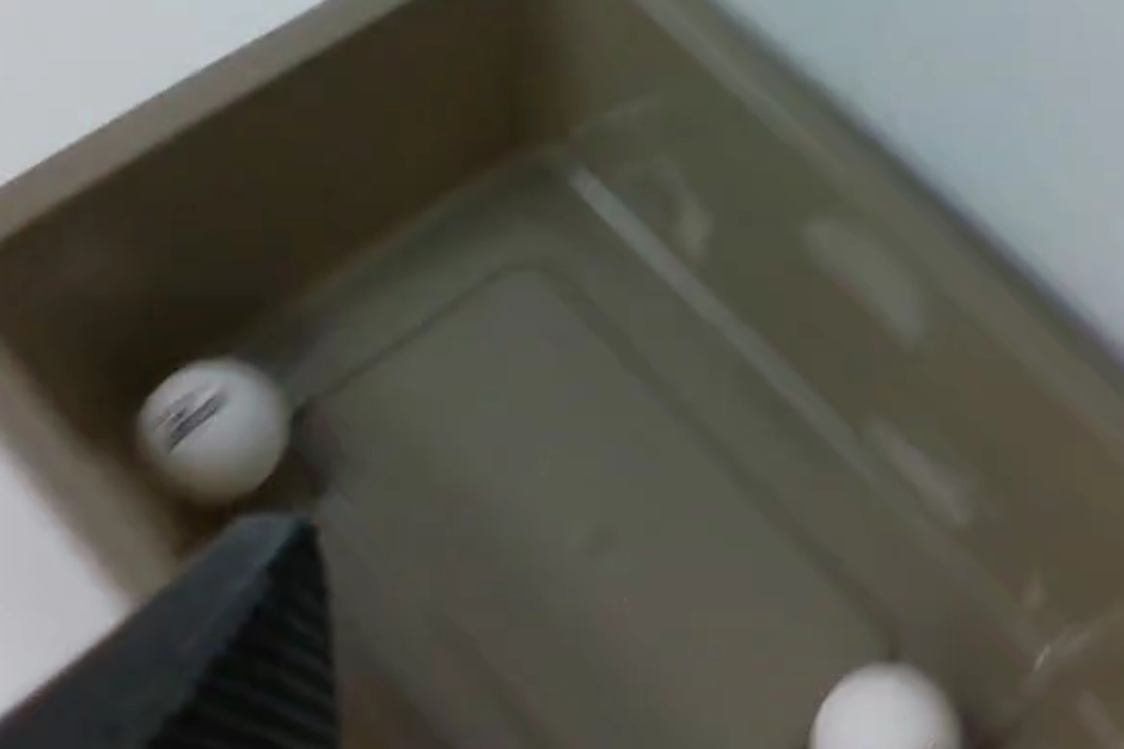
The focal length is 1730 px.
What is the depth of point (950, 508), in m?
0.527
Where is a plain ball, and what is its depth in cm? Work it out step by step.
Position in the image: (883, 730)
Edge pixels: (810, 744), (962, 744)
Size in pixels = 962 - 810 = 152 px
True size ≈ 4.2 cm
Depth = focal length × true size / size in pixels = 1730 × 4.2 / 152 = 47.8 cm
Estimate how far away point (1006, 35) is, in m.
0.440
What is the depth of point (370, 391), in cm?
53.5
